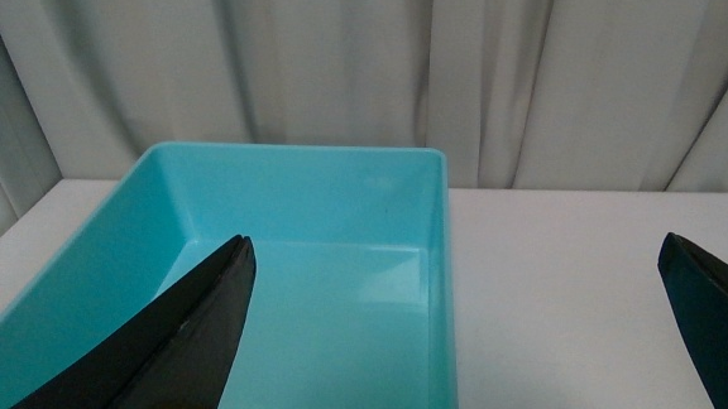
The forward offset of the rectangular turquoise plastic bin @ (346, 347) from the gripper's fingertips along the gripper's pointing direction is 16.5 cm.
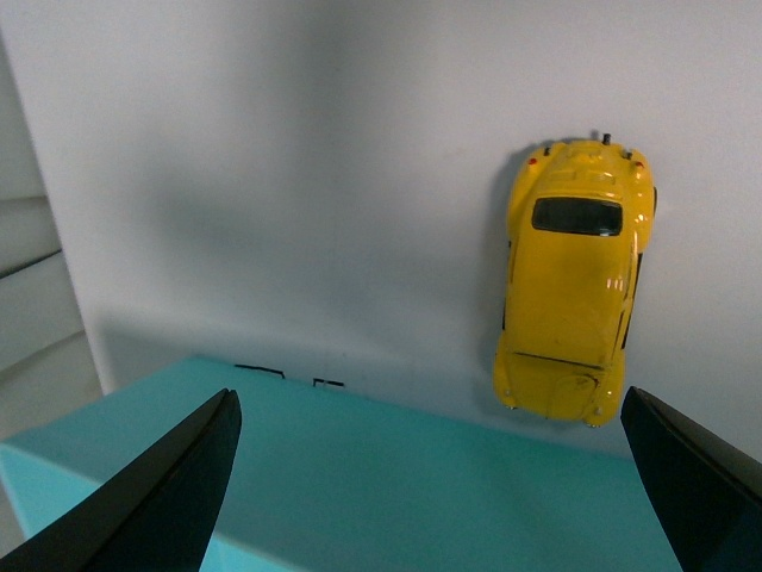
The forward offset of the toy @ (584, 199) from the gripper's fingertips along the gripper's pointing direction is 6.0 cm.
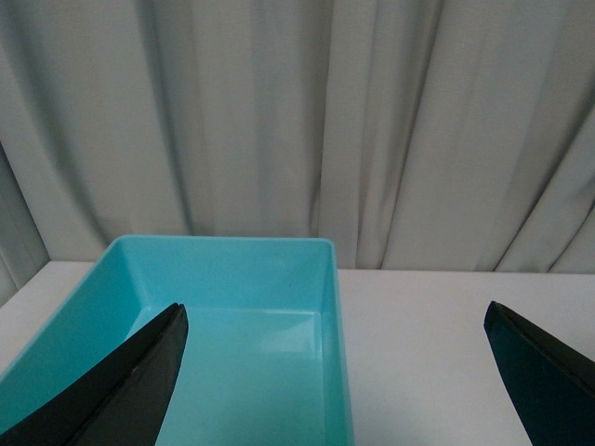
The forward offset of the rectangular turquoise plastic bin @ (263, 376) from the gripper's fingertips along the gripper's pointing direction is 17.5 cm.
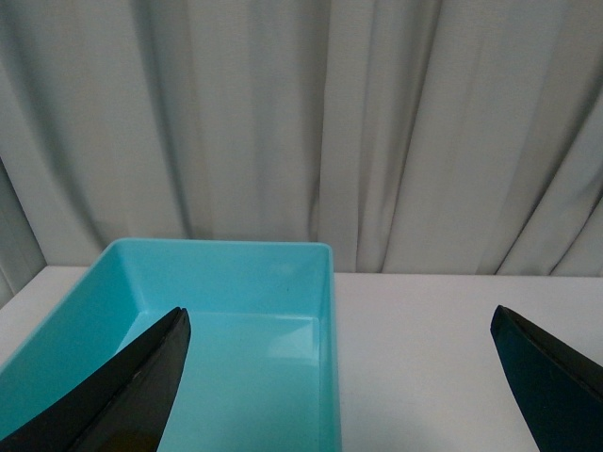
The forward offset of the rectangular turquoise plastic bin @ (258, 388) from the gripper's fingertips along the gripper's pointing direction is 16.9 cm.
